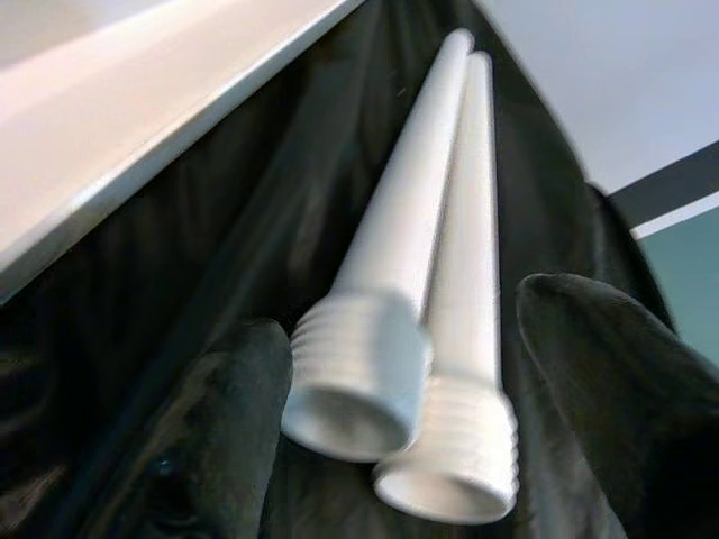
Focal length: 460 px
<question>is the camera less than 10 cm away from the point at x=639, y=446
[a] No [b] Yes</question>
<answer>b</answer>
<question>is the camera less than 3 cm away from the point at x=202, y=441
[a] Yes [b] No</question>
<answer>b</answer>
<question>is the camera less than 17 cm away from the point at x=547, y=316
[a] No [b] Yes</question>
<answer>b</answer>
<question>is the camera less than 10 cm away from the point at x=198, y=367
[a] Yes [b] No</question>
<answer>a</answer>
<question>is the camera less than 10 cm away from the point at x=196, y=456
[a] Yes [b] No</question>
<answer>a</answer>
